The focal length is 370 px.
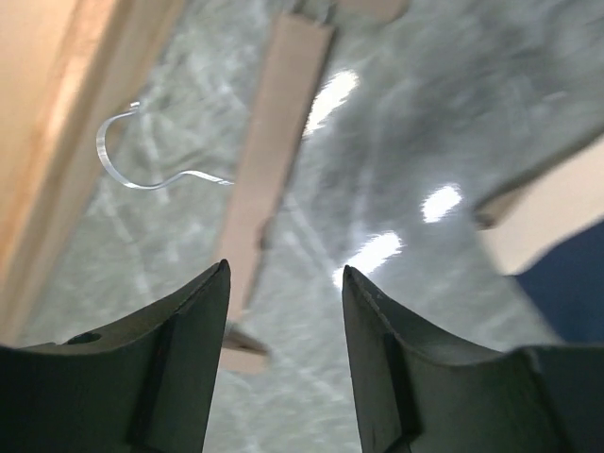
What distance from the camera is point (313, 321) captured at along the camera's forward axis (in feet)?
0.842

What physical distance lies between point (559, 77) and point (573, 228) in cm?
7.6

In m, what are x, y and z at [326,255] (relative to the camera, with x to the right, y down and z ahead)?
(0.016, 0.017, 0.236)

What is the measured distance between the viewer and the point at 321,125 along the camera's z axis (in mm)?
207

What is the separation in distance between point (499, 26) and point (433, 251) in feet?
0.392

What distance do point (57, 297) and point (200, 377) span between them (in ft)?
0.863

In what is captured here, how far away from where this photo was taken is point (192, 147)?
0.753 feet

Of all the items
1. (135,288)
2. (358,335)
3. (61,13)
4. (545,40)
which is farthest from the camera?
(135,288)

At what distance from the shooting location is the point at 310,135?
0.211 m

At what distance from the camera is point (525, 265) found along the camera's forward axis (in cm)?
20.2

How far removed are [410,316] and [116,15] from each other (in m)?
0.176

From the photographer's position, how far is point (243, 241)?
24.3 centimetres

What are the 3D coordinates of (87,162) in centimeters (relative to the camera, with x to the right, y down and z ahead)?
(-13.2, -4.1, 22.7)

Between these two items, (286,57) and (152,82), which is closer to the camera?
(286,57)

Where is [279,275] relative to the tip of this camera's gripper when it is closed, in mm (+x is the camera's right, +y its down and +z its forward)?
(-8, 13, 100)

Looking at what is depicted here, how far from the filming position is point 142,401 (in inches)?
2.75

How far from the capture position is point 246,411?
304 millimetres

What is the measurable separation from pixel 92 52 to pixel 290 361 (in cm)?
22.7

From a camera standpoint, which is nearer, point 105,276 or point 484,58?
point 484,58

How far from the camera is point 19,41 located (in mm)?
223

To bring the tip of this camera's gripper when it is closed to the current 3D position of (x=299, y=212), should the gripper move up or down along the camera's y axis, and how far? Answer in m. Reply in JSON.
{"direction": "up", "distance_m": 0.028}

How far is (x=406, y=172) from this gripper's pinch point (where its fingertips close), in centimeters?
9.9

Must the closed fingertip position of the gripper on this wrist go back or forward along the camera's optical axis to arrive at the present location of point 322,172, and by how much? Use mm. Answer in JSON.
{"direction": "forward", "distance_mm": 68}

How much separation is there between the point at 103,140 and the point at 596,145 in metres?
0.268

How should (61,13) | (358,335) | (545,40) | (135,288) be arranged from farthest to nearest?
1. (135,288)
2. (61,13)
3. (545,40)
4. (358,335)

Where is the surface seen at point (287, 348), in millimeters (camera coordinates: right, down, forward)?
(-10, 88, 271)
